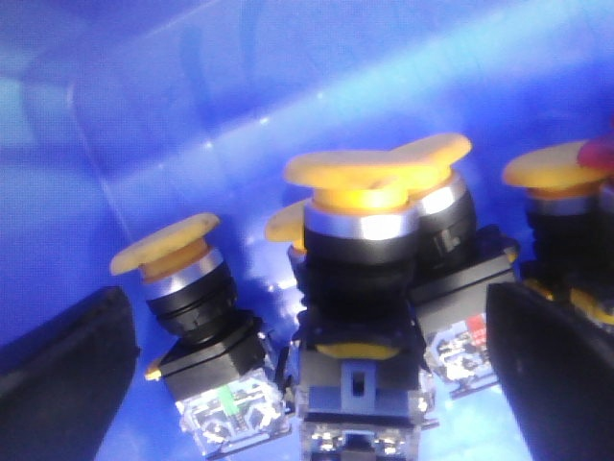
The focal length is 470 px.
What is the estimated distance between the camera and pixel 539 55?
0.493 ft

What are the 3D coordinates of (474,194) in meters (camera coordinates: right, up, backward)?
(0.057, 0.005, -0.161)

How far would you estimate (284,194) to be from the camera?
16.7 centimetres

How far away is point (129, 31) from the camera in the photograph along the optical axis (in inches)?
6.21

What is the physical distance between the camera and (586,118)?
0.505 ft

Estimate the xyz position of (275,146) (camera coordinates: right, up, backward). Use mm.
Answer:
(-11, 22, -165)

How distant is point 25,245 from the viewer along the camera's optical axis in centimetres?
13.2

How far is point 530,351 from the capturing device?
0.088 m

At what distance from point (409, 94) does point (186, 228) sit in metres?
0.083

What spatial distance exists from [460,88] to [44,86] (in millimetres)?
135

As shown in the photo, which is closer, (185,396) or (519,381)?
(519,381)

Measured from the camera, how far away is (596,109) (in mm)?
153

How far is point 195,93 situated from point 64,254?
0.067 metres

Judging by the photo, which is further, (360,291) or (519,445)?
(519,445)

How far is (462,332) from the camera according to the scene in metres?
0.141

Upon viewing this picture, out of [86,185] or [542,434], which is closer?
[542,434]

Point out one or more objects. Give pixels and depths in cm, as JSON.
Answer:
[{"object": "yellow button", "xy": [360, 279], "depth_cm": 10.6}]

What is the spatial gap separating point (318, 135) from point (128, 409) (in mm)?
107
